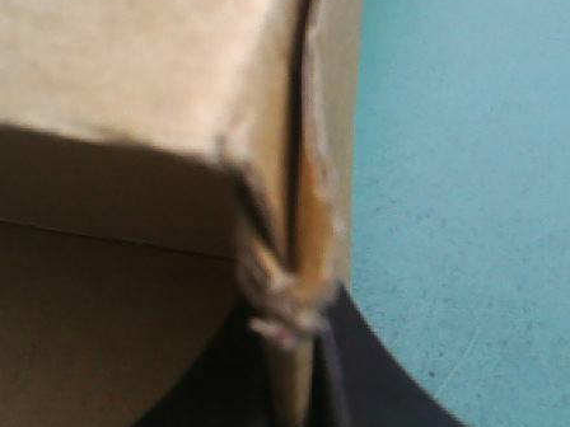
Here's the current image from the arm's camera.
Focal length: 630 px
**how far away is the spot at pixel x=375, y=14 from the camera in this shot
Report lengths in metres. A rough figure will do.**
0.38

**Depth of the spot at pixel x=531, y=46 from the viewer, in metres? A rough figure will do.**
0.37

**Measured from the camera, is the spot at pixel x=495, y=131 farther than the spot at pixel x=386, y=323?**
yes

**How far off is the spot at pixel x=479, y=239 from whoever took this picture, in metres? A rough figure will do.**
0.30

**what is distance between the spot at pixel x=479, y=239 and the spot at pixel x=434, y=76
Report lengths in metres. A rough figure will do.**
0.10

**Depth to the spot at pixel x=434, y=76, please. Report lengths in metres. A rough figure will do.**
0.35

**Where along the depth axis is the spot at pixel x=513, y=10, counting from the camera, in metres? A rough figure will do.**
0.38

